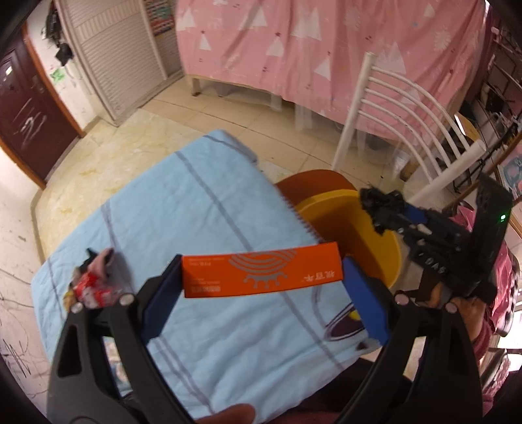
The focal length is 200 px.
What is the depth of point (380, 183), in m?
1.153
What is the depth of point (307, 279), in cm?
10.3
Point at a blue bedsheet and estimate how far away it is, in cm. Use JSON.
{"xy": [263, 351], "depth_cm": 17.5}
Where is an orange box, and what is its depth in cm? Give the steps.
Position in the image: (254, 273)
Opposite edges: (260, 251), (264, 293)
Size in pixels = sqrt((264 - 260)^2 + (293 - 251)^2) = 42 px
True size: about 2.3 cm
Depth = focal length * true size / size in pixels = 200 * 2.3 / 42 = 11.0 cm
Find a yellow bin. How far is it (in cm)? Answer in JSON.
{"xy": [336, 214], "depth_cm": 44.3}
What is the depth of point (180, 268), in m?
0.099
